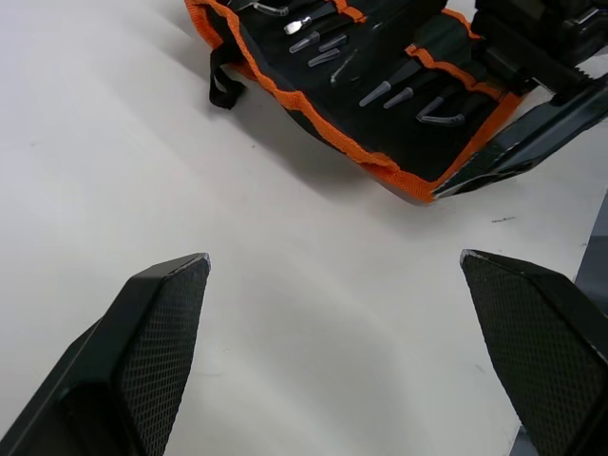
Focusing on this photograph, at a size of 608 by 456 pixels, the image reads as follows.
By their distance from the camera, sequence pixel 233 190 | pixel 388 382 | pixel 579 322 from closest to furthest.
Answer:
pixel 579 322
pixel 388 382
pixel 233 190

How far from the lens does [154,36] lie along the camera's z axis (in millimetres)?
243

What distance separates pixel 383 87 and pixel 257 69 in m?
0.075

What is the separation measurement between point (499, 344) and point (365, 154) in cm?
11.2

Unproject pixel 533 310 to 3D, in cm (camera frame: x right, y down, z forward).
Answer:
(4.4, 1.6, 7.2)

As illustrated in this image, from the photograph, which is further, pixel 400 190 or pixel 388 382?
pixel 400 190

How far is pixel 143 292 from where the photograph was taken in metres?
0.071

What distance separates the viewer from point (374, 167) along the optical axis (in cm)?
19.7

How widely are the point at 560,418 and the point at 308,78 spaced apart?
0.197m

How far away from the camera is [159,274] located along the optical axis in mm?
79

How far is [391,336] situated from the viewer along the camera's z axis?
154 mm

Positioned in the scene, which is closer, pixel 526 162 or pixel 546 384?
pixel 546 384

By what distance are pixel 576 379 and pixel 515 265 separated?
0.028 metres

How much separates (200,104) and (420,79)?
0.133 meters

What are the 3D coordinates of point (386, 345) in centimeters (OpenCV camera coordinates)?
(3.3, 4.8, 15.2)

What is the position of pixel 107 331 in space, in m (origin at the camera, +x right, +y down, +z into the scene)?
(-0.033, 0.017, 0.062)

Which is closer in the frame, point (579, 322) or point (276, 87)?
point (579, 322)

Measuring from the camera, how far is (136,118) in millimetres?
209

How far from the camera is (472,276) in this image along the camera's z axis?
0.098m

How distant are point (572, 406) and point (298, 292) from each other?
0.368ft

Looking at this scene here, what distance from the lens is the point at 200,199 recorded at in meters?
0.186

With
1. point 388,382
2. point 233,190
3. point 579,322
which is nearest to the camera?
point 579,322

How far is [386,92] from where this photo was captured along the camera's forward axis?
8.62 inches
